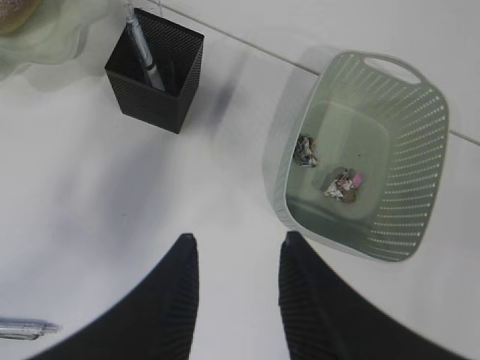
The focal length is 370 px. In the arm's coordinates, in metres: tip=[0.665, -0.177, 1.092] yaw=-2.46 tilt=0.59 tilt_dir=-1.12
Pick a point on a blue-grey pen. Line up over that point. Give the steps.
Blue-grey pen: at (13, 329)
Where the gripper would land: (192, 226)
Gap right in the image ≈ -0.174 m
Gap up in the image ≈ -0.097 m
Image right, in the arm's axes = (cos(yaw), sin(yaw)) = (cos(-2.46), sin(-2.46)) = (-0.777, -0.630)
Image up, in the arm's axes = (-sin(yaw), cos(yaw)) = (0.630, -0.777)
Move = gap right × image right + gap up × image up = -0.174 × (-0.777, -0.630) + (-0.097) × (0.630, -0.777) = (0.074, 0.185) m
Target = tip + move = (0.665, -0.177) + (0.074, 0.185) = (0.739, 0.008) m
Length of the move = √(0.074² + 0.185²) = 0.199 m
Lined up already (within 0.02 m)? 0.199 ≥ 0.02, so no
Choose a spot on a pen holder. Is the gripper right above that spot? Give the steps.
Pen holder: at (174, 44)
Where the gripper would land: (192, 226)
Gap right in the image ≈ -0.024 m
Gap up in the image ≈ 0.189 m
Image right, in the arm's axes = (cos(yaw), sin(yaw)) = (cos(-2.46), sin(-2.46)) = (-0.777, -0.630)
Image up, in the arm's axes = (-sin(yaw), cos(yaw)) = (0.630, -0.777)
Move = gap right × image right + gap up × image up = -0.024 × (-0.777, -0.630) + 0.189 × (0.630, -0.777) = (0.138, -0.132) m
Target = tip + move = (0.665, -0.177) + (0.138, -0.132) = (0.803, -0.309) m
Length of the move = √(0.138² + (-0.132)²) = 0.191 m
Lined up (within 0.02 m)? 0.191 ≥ 0.02, so no
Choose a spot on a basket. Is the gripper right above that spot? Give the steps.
Basket: at (377, 124)
Where the gripper would land: (192, 226)
Gap right in the image ≈ 0.238 m
Gap up in the image ≈ 0.130 m
Image right, in the arm's axes = (cos(yaw), sin(yaw)) = (cos(-2.46), sin(-2.46)) = (-0.777, -0.630)
Image up, in the arm's axes = (-sin(yaw), cos(yaw)) = (0.630, -0.777)
Move = gap right × image right + gap up × image up = 0.238 × (-0.777, -0.630) + 0.130 × (0.630, -0.777) = (-0.103, -0.251) m
Target = tip + move = (0.665, -0.177) + (-0.103, -0.251) = (0.562, -0.428) m
Length of the move = √((-0.103)² + (-0.251)²) = 0.271 m
Lined up (within 0.02 m)? 0.271 ≥ 0.02, so no
